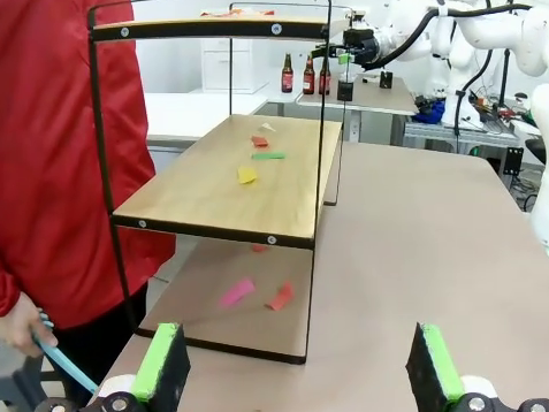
Can you see whether point column 12, row 175 or point column 548, row 267 is farther from the camera?
=> point column 548, row 267
How far does the camera sit from point column 361, row 147? Measure in centimetres.
=> 109
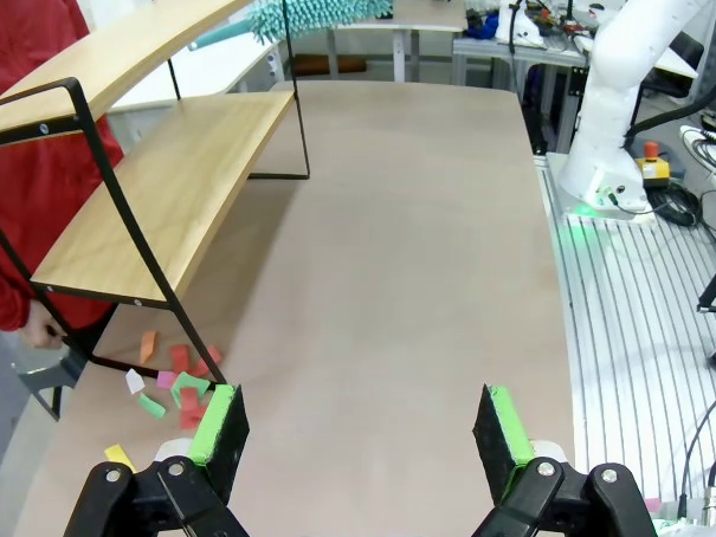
Can you see whether point column 552, row 309 or point column 408, row 15 is farther from the camera?
=> point column 408, row 15
How far does the camera sit from point column 44, row 193? Measure in centimetres.
=> 53
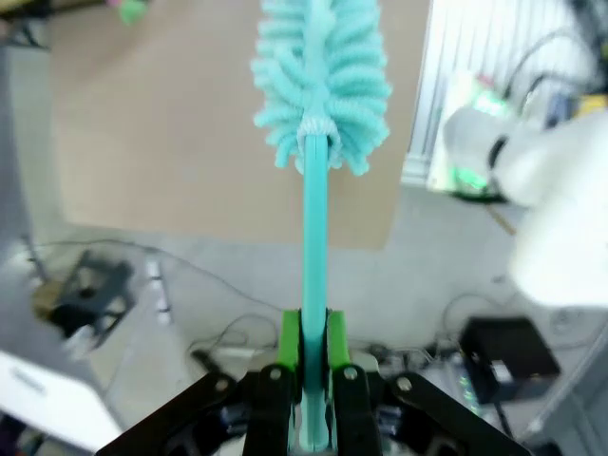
Can you see whether point column 175, row 274 or point column 216, row 412 is farther from the camera?
=> point column 175, row 274
How far does the camera sit from point column 146, row 208? Measure in centimetres.
=> 54
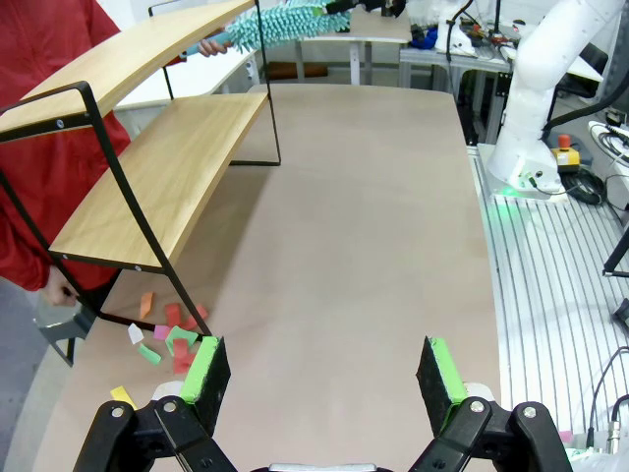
Can you see whether point column 307, row 169 or point column 469, row 243 is farther from the camera?
=> point column 307, row 169
How far does the camera sit from point column 457, row 306? Measure in centimetres.
=> 47
